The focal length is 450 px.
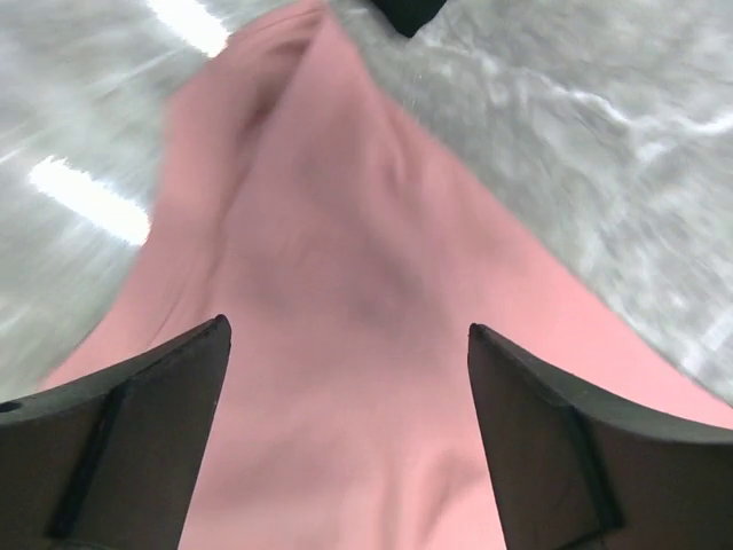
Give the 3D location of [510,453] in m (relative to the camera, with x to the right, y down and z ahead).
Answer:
(0.034, 0.041, 0.105)

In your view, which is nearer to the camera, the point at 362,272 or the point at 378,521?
the point at 362,272

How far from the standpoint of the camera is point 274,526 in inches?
10.05

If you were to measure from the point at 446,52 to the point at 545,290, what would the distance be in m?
0.133

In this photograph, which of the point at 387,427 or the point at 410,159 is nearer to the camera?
the point at 410,159

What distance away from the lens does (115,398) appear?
0.083 m

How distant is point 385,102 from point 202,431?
0.468 feet

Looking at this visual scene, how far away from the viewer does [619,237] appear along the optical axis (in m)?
0.242

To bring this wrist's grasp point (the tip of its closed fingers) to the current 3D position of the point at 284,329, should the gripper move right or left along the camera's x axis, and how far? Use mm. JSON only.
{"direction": "left", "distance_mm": 32}

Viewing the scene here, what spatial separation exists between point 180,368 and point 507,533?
89 mm

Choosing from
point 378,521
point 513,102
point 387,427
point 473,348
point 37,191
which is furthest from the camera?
point 378,521

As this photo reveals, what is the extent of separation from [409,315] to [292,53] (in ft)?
0.422

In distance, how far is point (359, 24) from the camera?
0.174 metres

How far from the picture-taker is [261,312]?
0.687 feet

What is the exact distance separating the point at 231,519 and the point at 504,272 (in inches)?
7.99

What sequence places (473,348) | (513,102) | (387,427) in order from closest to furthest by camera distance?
(473,348) → (513,102) → (387,427)

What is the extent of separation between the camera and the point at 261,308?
0.685 feet

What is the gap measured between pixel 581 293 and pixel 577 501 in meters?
0.201

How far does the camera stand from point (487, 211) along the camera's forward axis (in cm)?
21.8

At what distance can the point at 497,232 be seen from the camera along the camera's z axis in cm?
22.3

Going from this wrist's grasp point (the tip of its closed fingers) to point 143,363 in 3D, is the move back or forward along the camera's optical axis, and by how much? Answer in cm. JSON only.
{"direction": "back", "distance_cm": 4.9}

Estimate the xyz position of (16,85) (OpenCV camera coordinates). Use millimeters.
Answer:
(-123, -68, 157)

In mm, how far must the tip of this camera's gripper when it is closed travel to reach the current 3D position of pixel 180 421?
58

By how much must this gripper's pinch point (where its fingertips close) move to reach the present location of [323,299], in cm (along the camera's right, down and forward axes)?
(-1.4, -0.7, 6.3)

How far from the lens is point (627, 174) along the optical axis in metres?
0.228

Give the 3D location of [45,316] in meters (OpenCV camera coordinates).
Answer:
(-0.136, 0.017, 0.189)

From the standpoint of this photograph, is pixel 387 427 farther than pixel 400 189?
Yes
